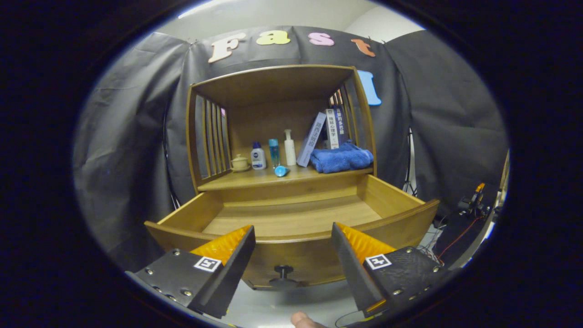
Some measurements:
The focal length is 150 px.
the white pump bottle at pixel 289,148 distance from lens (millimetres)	675
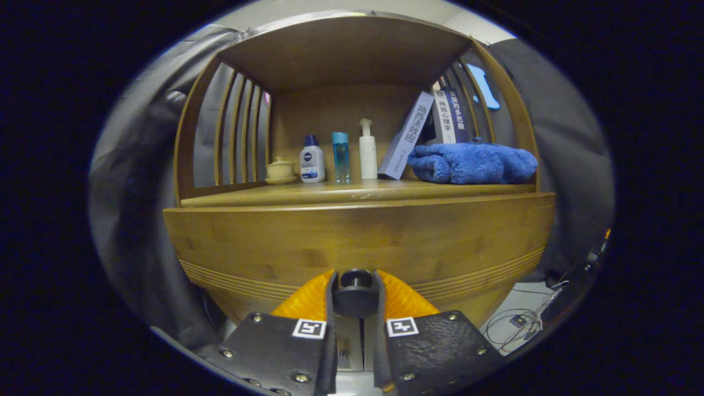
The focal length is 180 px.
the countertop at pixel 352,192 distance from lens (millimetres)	161
